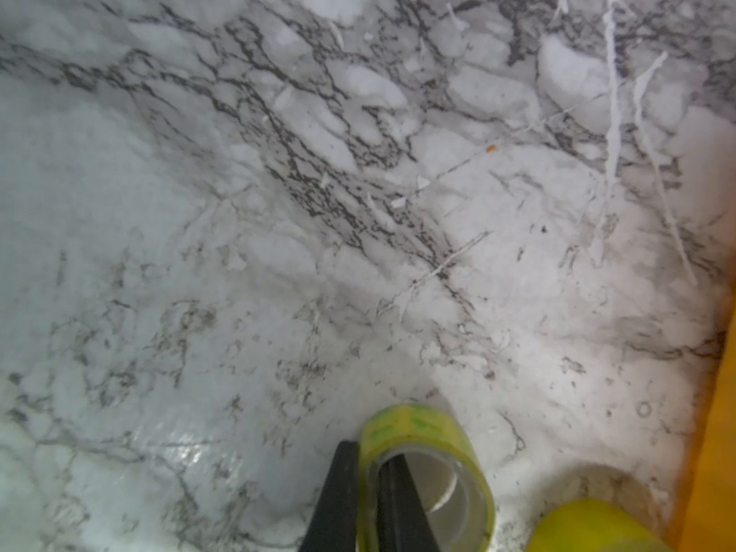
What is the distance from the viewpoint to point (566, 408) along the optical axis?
0.09 m

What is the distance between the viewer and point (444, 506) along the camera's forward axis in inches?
3.38

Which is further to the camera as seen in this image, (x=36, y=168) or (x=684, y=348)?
(x=684, y=348)

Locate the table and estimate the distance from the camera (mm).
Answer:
(198, 238), 81 mm

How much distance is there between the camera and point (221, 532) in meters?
0.08

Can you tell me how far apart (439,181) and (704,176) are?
82 millimetres

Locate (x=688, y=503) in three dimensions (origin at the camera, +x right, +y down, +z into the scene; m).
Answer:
(0.100, 0.066, 0.097)

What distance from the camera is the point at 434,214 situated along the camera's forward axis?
0.287ft

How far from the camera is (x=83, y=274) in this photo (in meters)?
0.08

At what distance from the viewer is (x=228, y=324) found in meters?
0.08

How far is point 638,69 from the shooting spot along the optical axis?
0.09m

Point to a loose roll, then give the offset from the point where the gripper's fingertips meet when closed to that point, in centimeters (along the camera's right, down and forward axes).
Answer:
(418,428), offset (1.4, -1.6, -1.6)

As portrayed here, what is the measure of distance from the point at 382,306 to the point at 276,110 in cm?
5.7

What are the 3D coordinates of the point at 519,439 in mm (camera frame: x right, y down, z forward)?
(44, 45, 91)

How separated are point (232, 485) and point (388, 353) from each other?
0.05 meters

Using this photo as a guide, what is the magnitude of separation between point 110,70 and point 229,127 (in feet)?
0.10

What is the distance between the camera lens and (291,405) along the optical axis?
3.30 inches
